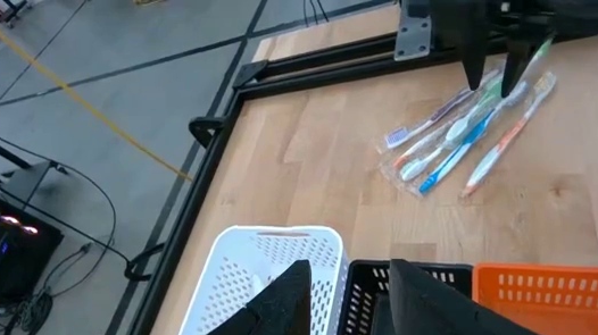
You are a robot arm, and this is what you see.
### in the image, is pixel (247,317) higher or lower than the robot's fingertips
lower

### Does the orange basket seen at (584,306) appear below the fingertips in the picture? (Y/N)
Y

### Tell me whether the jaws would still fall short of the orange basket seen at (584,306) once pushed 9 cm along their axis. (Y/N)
Y

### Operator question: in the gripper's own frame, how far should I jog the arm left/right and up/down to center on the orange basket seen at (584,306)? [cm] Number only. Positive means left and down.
[-21.1, 12.1]

